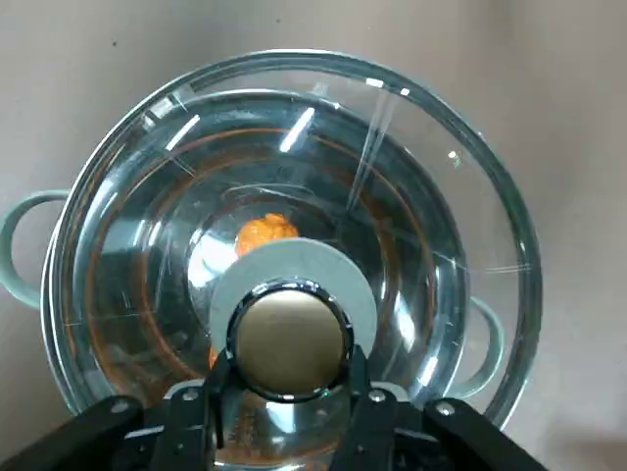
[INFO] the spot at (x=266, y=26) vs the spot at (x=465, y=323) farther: the spot at (x=266, y=26)
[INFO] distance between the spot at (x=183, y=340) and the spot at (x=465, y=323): 0.17m
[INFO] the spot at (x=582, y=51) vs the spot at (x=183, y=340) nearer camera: the spot at (x=183, y=340)
